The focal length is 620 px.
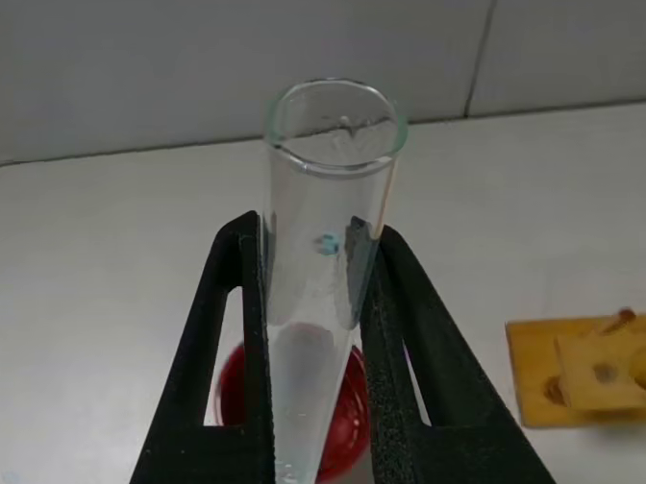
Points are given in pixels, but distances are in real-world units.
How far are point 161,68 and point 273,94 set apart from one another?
8.0 centimetres

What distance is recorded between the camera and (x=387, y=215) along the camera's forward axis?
0.449m

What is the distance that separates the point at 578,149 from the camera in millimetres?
461

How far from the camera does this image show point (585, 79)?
1.460ft

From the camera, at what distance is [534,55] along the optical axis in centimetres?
41.8

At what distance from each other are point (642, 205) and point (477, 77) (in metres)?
0.140

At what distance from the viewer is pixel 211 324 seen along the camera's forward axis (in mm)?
103

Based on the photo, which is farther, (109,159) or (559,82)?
(109,159)

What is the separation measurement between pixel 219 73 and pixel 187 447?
0.361 metres

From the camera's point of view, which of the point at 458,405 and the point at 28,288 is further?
the point at 28,288

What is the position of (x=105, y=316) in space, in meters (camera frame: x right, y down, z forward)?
(-0.157, 0.054, 0.431)

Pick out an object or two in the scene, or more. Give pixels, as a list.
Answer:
- slim clear glass test tube (322,300)

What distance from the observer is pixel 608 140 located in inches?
18.23

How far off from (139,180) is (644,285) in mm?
360

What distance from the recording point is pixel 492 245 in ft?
1.434

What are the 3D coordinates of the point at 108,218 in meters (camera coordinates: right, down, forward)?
(-0.166, -0.018, 0.463)

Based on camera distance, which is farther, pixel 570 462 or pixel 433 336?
pixel 570 462

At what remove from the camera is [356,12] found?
36.8 cm
